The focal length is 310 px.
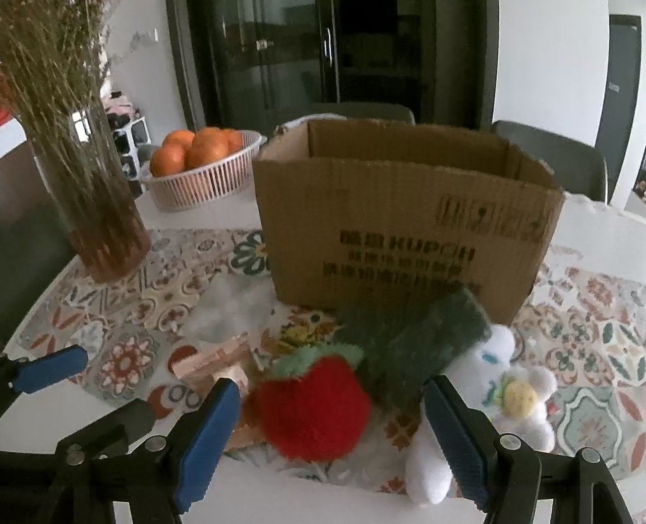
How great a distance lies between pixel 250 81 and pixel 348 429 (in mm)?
1693

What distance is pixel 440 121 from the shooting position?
1.421m

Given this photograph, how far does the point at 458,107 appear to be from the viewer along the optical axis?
1343 millimetres

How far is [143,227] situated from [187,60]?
1447 mm

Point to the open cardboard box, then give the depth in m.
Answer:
(401, 236), 0.219 m

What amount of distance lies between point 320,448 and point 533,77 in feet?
5.078

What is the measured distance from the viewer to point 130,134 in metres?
1.399

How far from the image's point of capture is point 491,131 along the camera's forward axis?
57.6 cm

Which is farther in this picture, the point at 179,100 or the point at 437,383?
the point at 179,100

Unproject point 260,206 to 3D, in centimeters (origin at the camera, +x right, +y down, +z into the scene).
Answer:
(-4.9, -4.5, 23.6)

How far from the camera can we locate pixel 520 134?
0.558 meters

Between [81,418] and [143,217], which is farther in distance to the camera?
[143,217]

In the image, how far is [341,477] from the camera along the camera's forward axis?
0.174 m

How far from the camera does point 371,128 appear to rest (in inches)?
12.08

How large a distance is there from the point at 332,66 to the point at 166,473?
1.573 m

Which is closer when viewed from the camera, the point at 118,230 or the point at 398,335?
the point at 398,335

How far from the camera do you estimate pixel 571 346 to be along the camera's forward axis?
9.09 inches

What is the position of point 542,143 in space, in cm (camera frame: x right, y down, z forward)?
(51.4, -30.4, 55.1)
